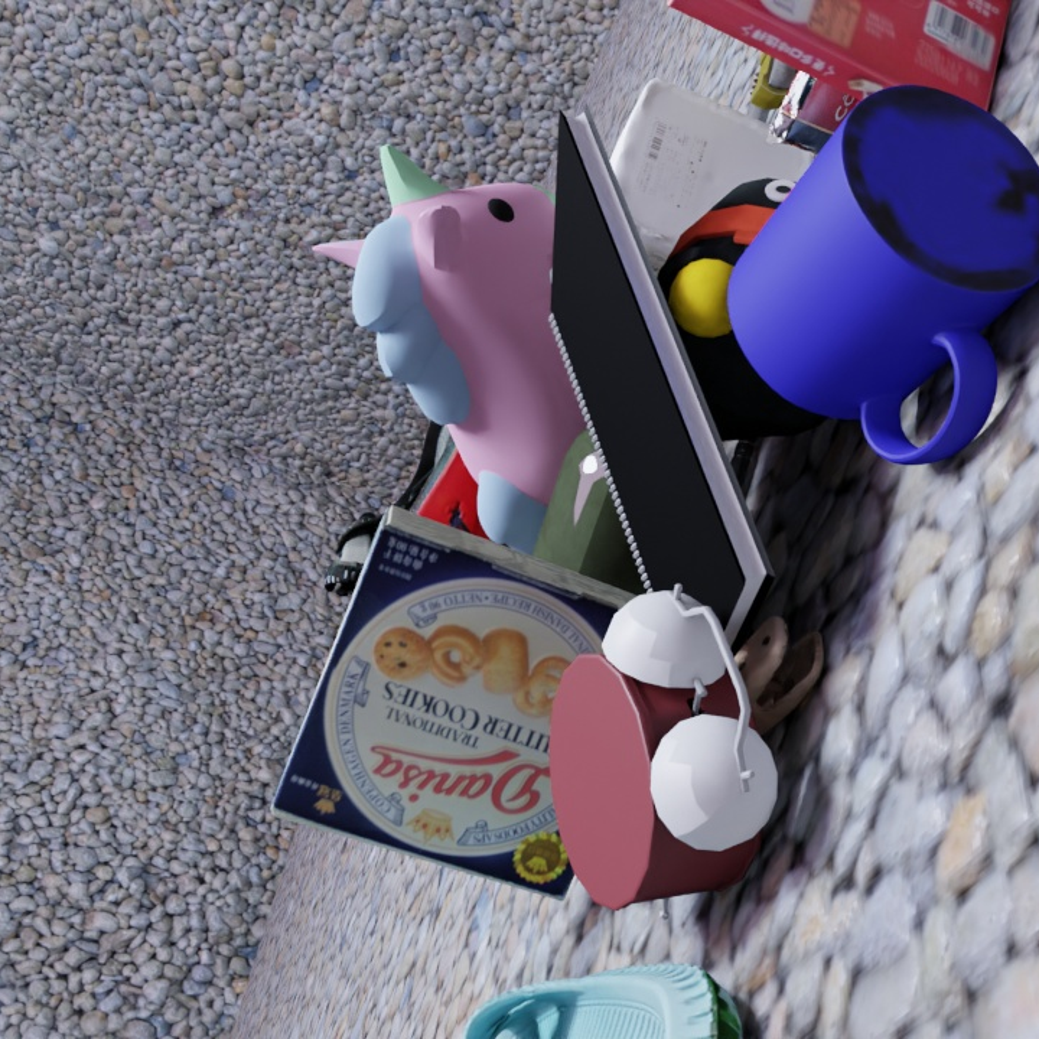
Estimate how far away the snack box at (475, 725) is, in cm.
60.8
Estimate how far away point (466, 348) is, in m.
0.647
